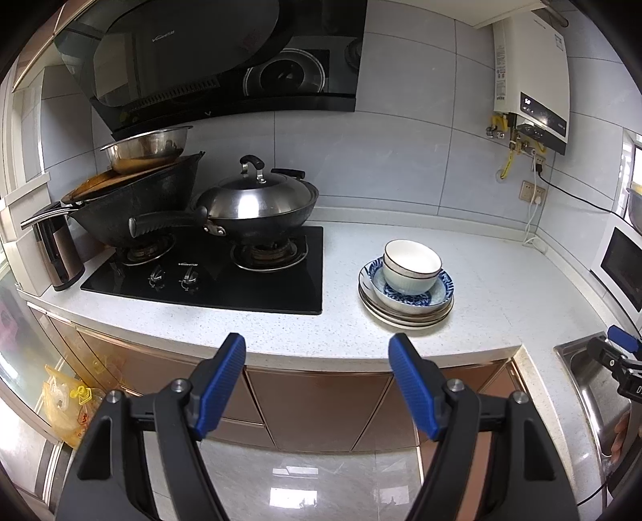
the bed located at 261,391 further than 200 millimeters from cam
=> I don't see any bed in this image.
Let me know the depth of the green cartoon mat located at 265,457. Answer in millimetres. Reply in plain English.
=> The camera can't see the green cartoon mat from here.
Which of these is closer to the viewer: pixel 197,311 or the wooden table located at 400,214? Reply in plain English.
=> There isn't a wooden table in this view.
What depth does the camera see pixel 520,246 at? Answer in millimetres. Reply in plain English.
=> Around 758 millimeters.
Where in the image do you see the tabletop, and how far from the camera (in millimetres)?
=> 482,281, 547 millimeters
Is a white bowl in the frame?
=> yes
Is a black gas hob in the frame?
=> yes
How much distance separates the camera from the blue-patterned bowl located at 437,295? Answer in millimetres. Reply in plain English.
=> 421 millimeters from the camera.
